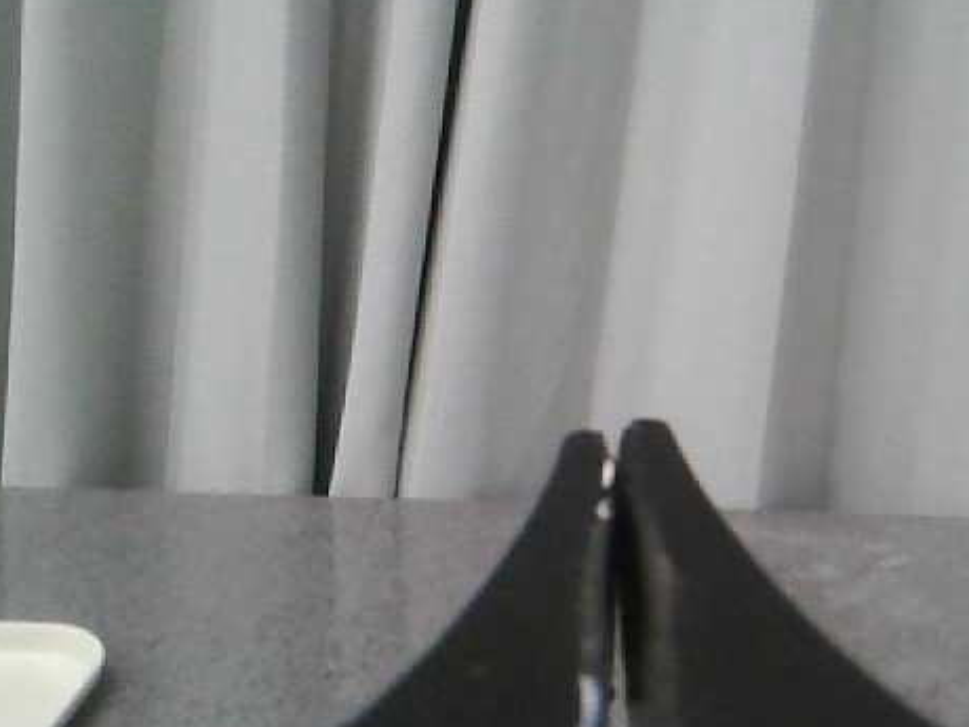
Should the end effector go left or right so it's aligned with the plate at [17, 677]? left
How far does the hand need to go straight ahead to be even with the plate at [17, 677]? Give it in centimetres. about 23.6 centimetres
